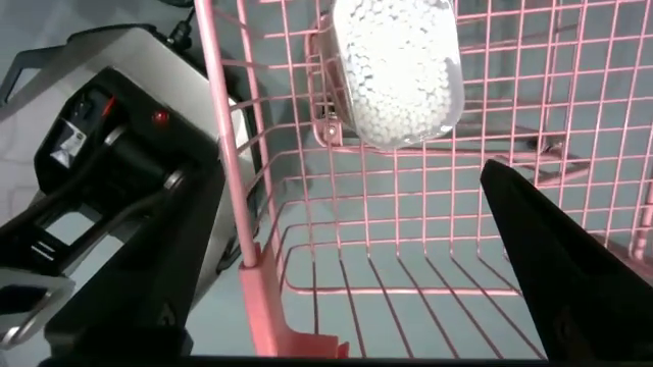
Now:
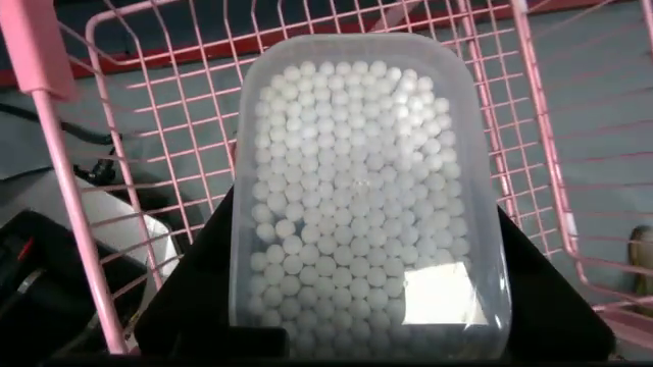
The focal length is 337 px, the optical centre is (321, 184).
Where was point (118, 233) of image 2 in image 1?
[194, 106]
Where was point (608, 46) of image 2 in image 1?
out of view
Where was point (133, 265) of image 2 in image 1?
[205, 140]
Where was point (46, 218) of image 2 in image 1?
[127, 79]
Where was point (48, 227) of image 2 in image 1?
[129, 88]
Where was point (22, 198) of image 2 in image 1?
[105, 54]
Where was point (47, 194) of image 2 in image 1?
[128, 53]
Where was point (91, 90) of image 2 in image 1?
out of view
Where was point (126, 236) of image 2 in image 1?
[200, 110]
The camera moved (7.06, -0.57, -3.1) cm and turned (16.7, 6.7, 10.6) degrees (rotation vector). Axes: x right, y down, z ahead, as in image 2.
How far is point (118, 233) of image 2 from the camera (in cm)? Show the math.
Same point in image 1: (194, 106)
Lens distortion: small
Corrected for the turn = (194, 106) rotated by (-16.7, -6.7, -10.6) degrees = (145, 233)
Disparity in x = 145 - 118 = 27 px
Pixels from centre = 145 - 321 = -176 px
Depth = (focal length × move right - pixels from centre × move ahead) / disparity = (337 × 7.06 - (-176) × (-3.1)) / 27 = (2379.22 - 545.6) / 27 = 1833.62 / 27 = 67.9 cm
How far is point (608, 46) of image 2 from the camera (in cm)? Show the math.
Same point in image 1: out of view, so can't triangulate
Depth by eye ≈ 106.5 cm
